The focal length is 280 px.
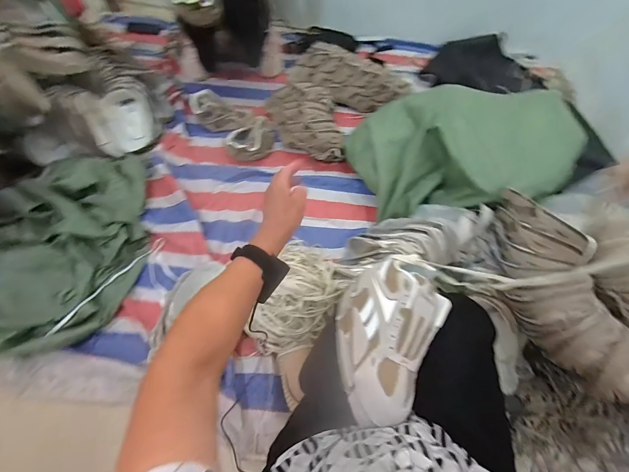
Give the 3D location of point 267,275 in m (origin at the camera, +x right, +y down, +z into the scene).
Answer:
(-0.069, 0.058, 0.416)

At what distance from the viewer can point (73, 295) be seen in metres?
0.788

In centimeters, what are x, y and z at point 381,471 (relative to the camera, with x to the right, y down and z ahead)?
(6.7, 23.4, 28.1)

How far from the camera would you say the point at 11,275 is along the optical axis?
2.352 ft

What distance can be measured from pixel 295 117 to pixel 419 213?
1.878ft

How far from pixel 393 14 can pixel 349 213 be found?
72.92 inches

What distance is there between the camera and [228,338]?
307 millimetres

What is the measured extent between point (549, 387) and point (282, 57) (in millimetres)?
1572

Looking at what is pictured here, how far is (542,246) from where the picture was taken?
0.657 meters

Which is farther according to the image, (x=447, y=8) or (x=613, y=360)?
(x=447, y=8)

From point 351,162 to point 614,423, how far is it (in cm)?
103.8

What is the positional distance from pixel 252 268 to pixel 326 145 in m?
0.764

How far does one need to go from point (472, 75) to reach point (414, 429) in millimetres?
1519

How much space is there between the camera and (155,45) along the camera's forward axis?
1.366 meters

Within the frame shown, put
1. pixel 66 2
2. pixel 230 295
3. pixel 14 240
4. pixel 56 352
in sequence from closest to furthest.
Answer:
pixel 230 295
pixel 56 352
pixel 14 240
pixel 66 2

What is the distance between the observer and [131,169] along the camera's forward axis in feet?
3.219

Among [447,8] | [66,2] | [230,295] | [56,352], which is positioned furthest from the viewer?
[447,8]

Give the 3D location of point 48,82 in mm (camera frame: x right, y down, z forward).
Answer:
(-890, -513, 945)

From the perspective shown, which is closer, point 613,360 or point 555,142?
point 613,360

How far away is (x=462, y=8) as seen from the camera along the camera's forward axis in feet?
5.883

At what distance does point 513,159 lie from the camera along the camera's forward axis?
0.823 m

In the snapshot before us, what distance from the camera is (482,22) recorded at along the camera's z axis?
5.683ft

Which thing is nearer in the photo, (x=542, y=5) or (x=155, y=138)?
(x=155, y=138)
